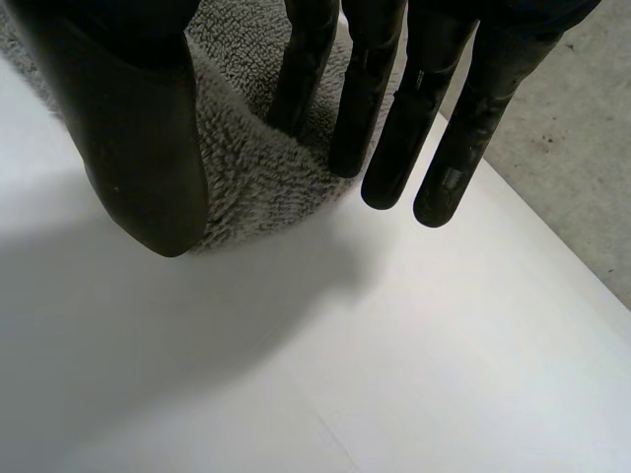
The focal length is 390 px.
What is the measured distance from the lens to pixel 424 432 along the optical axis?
0.145 metres

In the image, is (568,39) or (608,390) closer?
(608,390)

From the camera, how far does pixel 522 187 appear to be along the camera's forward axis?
0.564 meters

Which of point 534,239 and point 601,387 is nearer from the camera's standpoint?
point 601,387

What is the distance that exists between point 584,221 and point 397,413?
525 millimetres

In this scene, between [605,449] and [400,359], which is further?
[605,449]

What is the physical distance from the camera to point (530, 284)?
32.1 centimetres

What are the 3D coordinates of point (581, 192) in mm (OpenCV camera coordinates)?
(368, -56, 526)

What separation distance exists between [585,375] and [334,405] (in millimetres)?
232

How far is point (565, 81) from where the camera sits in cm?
50.7

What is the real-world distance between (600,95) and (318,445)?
57.5 cm

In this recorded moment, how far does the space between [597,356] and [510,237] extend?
123mm

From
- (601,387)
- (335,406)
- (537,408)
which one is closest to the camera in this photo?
(335,406)

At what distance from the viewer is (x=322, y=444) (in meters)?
0.119

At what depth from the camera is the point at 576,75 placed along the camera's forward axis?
0.499m

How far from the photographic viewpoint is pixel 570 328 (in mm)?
314

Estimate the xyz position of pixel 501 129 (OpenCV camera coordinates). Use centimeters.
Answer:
(27.5, -15.0, 56.0)

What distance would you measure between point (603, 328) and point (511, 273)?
0.162 m

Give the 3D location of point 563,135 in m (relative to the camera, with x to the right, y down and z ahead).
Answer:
(0.341, -0.133, 0.522)

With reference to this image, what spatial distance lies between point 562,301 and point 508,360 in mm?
184

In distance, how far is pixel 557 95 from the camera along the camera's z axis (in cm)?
51.5

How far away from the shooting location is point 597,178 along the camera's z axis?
0.512 metres

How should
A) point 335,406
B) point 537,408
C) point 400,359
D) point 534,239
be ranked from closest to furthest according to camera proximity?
1. point 335,406
2. point 400,359
3. point 537,408
4. point 534,239
